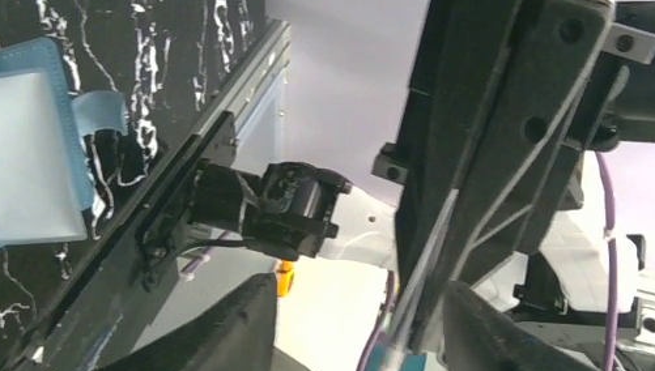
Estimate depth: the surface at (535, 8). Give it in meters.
That's 0.182 m.
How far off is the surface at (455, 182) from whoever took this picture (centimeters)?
18.4 cm from the camera.
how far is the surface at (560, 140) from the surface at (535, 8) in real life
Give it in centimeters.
Roughly 4.9 cm.
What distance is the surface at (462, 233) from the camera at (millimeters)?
The camera is 180 mm from the surface at (462, 233).
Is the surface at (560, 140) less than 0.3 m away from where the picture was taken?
Yes
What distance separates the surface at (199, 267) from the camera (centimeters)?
Depth: 65.0 cm.
